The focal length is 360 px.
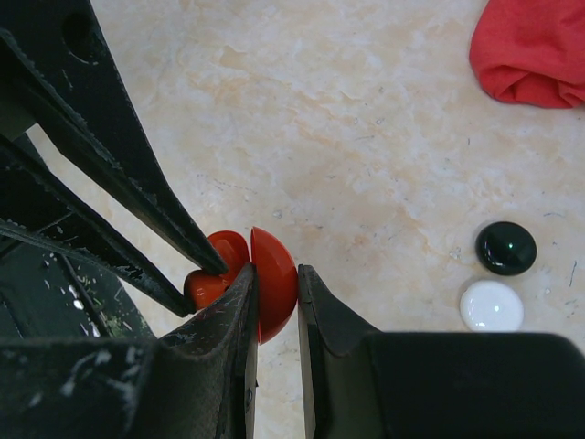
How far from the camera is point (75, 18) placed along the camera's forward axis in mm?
68

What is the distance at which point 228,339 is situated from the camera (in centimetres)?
7.5

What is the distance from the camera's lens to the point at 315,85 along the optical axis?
0.396 m

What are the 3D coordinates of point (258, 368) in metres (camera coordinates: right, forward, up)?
(-0.031, 0.320, -0.130)

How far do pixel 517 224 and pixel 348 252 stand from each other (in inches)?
6.30

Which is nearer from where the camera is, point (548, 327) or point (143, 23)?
point (548, 327)

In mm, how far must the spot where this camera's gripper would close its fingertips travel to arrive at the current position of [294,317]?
192

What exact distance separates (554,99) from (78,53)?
42.1 cm

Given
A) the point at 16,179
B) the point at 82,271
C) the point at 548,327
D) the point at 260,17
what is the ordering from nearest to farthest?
the point at 16,179 < the point at 548,327 < the point at 82,271 < the point at 260,17

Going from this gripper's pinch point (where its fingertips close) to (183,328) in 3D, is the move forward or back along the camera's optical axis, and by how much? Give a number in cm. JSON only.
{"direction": "back", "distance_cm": 6.5}

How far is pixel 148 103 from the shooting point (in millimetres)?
412

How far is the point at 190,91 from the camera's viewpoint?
41.1 cm

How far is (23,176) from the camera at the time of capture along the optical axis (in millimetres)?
70

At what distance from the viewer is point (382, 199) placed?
0.352 metres

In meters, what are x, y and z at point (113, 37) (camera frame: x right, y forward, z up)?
(-0.225, 0.445, 0.232)

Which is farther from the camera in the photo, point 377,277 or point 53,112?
point 377,277

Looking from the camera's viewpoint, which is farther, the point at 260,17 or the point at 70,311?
the point at 260,17

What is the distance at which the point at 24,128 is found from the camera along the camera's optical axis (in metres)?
0.113

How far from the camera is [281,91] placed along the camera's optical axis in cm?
39.8

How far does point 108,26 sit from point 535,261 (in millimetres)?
552

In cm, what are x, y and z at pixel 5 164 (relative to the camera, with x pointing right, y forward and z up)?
(-5.5, 6.8, 1.1)

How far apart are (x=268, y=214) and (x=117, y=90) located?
0.282 m

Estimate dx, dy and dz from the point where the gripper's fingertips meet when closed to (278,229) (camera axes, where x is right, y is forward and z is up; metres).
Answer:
(-0.010, 0.205, 0.014)

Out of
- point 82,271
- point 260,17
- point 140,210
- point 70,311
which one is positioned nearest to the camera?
point 140,210

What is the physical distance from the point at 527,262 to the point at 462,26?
271 millimetres

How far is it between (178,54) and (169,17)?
0.060m

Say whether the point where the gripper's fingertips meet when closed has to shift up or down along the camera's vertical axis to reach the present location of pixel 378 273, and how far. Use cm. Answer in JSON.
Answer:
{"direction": "down", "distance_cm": 2.7}
